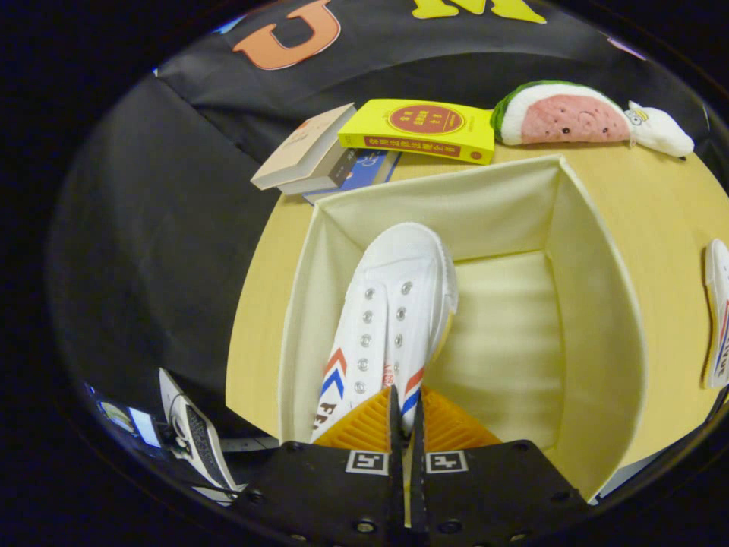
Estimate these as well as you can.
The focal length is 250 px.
Operator: Depth check: is the yellow book at pixel [421, 129] in front of the cream fabric storage box at pixel [595, 319] from the camera's point of view? (yes/no)
Robot: no
Operator: Find the depth of point [312, 422]. Use cm. Digits only.
Robot: 14
Operator: Is point [448, 414] or is point [241, 184] the farther one from the camera?
Robot: point [241, 184]
Operator: Give me the direct distance from the cream fabric storage box at pixel [595, 319] to the yellow book at pixel [421, 129]. Use cm. Digits only.
Robot: 39
Operator: What distance is there between point [548, 317] and point [503, 154] (cm)? Digits only.
Robot: 32
Operator: Tell me whether point [503, 154] is closer to the camera than point [548, 317]. (yes/no)
Robot: no
Operator: depth check: point [298, 282] beyond point [263, 296]? (yes/no)
Robot: no
